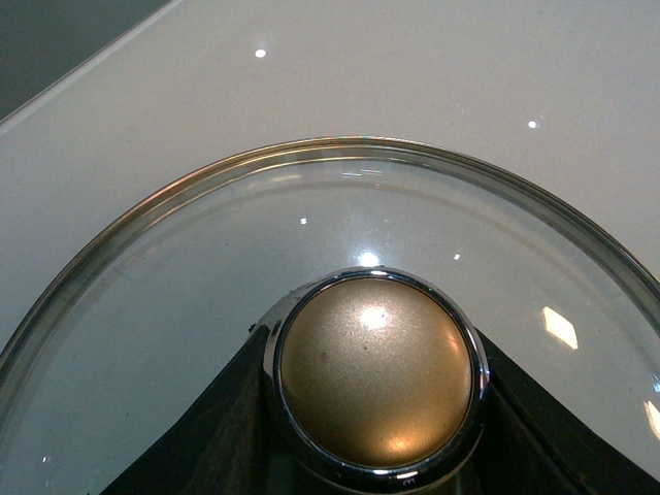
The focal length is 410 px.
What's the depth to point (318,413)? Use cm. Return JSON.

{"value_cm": 7.3}

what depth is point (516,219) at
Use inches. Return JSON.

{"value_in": 6.8}

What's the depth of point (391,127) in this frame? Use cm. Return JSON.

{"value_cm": 21.5}

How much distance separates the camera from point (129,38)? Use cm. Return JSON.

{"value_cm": 26.9}

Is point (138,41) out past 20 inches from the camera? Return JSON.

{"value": false}

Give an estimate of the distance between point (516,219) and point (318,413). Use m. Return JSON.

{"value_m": 0.135}

